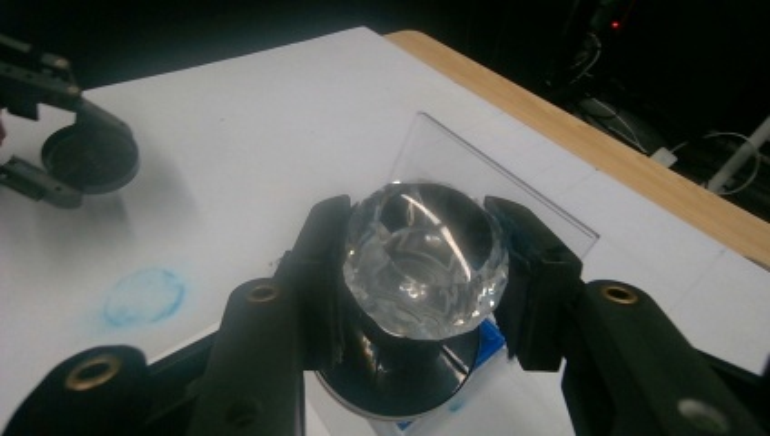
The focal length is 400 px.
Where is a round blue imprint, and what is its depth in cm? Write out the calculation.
Position in the image: (146, 297)
Edges: (106, 301), (183, 292)
Size in the image = √((183 − 106)² + (301 − 292)²) = 78 px
True size ≈ 4.8 cm
Depth = focal length × true size ÷ size in the image = 400 × 4.8 ÷ 78 = 24.6 cm
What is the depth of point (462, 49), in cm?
145.1
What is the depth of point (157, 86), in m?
0.437
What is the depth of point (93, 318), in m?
0.247
